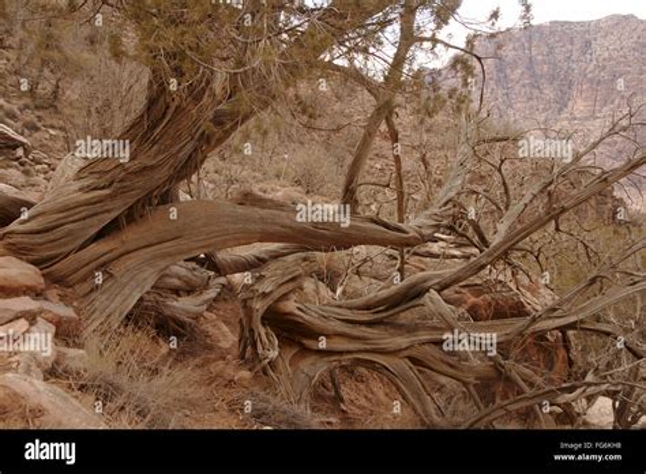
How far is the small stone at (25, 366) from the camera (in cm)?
480.5
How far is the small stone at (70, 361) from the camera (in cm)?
531.2
